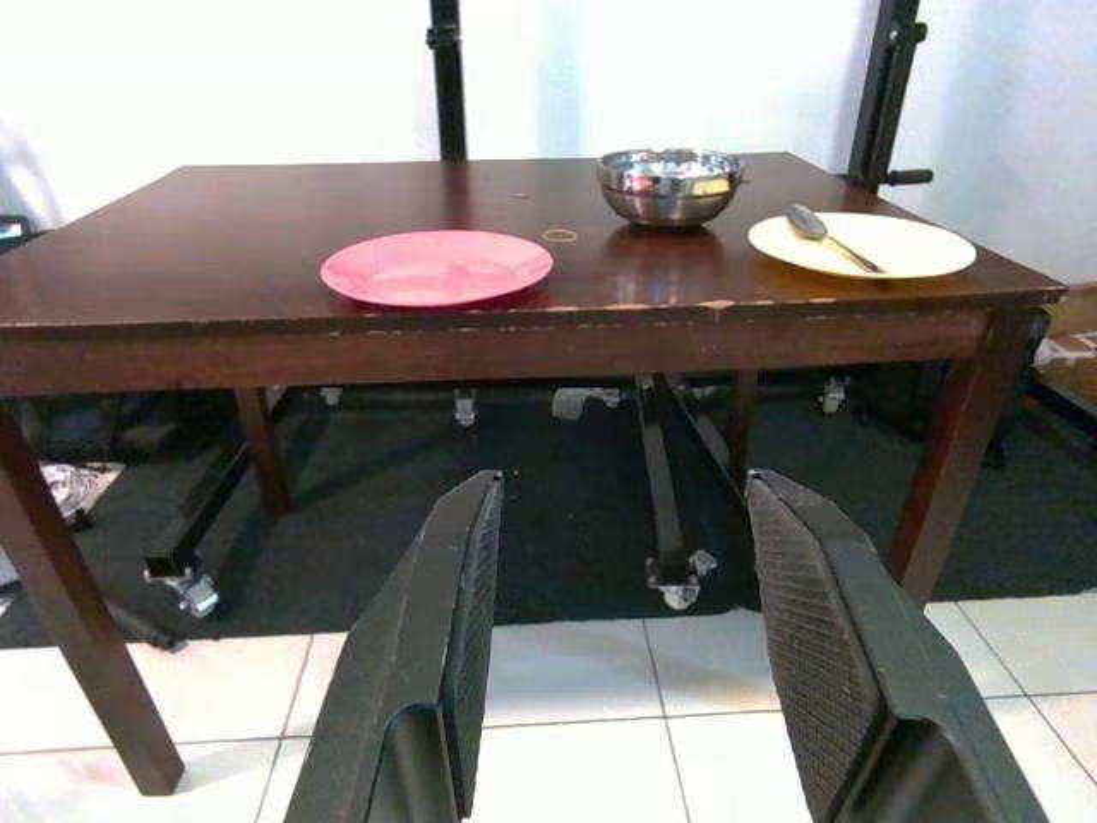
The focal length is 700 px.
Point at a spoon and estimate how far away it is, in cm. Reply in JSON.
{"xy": [806, 222], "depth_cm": 70.6}
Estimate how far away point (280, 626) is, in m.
1.067
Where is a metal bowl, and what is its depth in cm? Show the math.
Pixel: (672, 187)
Opposite edges: (602, 187), (736, 187)
Apparent size = 736 - 602 = 134 px
Actual size ≈ 13.8 cm
Distance from the camera = focal length * actual size / apparent size = 700 * 13.8 / 134 = 72.1 cm
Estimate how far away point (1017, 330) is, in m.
0.614
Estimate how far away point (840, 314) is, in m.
0.585
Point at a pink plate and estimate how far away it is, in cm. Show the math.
Pixel: (420, 270)
Opposite edges: (323, 268), (551, 268)
Apparent size = 551 - 323 = 228 px
Actual size ≈ 19.6 cm
Distance from the camera = focal length * actual size / apparent size = 700 * 19.6 / 228 = 60.2 cm
